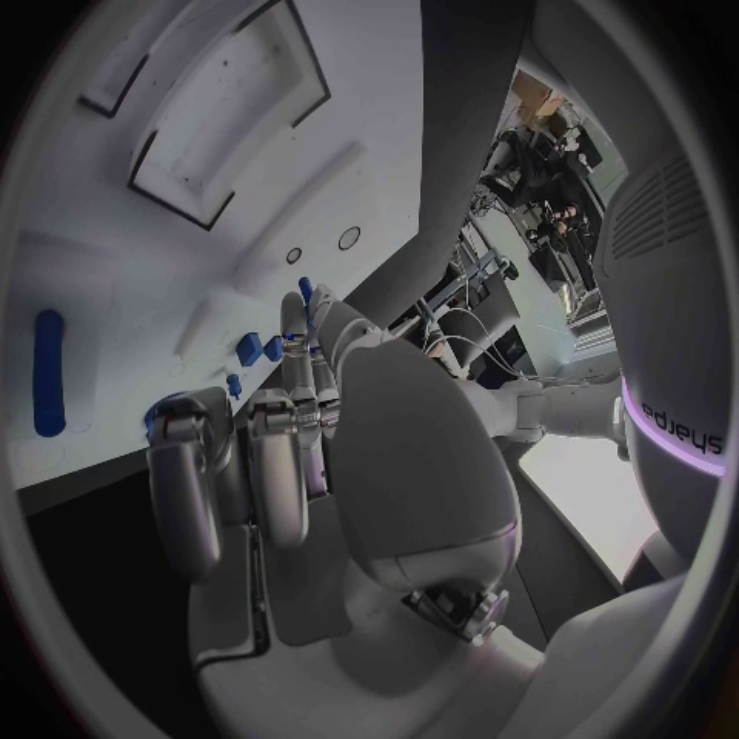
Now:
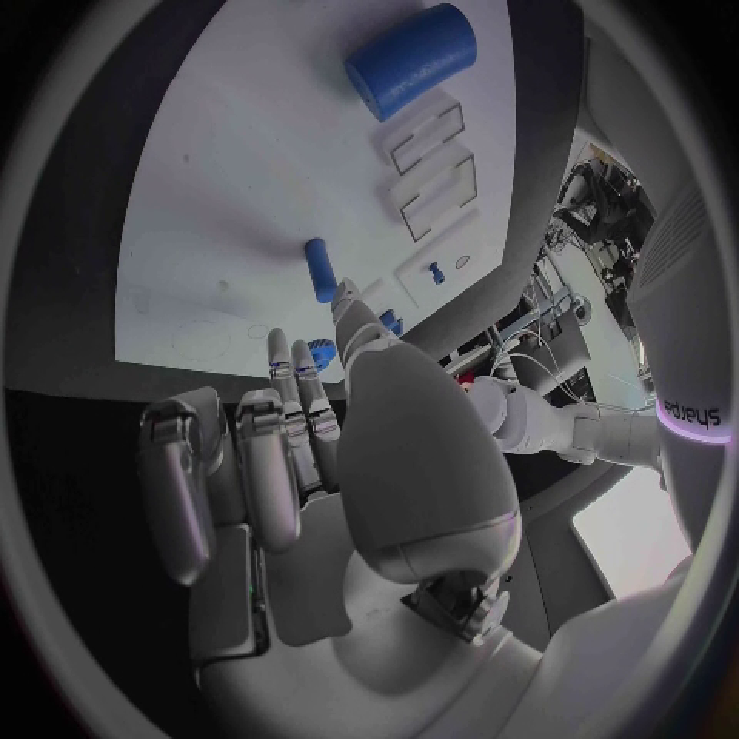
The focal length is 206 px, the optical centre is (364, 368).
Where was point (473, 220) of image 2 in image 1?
[358, 167]
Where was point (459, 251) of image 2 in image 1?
[343, 223]
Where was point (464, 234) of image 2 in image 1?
[344, 194]
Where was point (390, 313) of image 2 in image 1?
[252, 337]
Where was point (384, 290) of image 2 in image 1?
[226, 312]
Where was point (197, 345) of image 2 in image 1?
out of view
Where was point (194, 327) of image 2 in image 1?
out of view
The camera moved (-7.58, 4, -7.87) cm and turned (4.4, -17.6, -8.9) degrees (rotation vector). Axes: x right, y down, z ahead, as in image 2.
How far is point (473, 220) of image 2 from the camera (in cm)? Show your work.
Match in image 1: (358, 167)
Lens distortion: too large to triangulate
Depth ≈ 18.9 cm
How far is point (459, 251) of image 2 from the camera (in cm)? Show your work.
Match in image 1: (343, 223)
Lens distortion: too large to triangulate
Depth ≈ 22.5 cm
